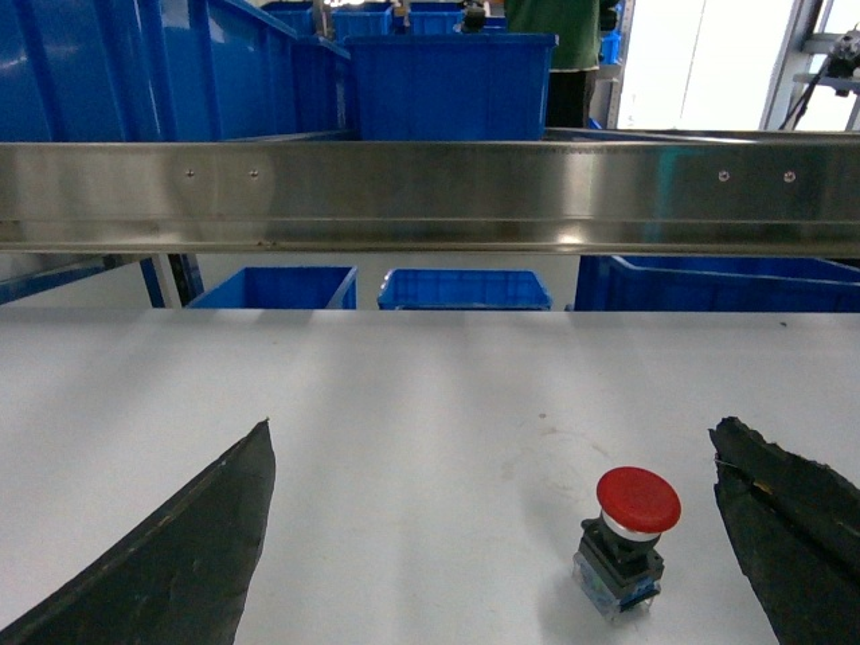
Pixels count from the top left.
What left/right and up/down correction puts the red button dead ahead of the jaws?
Answer: Right: 0.082m / down: 0.126m.
Estimate the camera's range to the red button.
Answer: 0.256m.
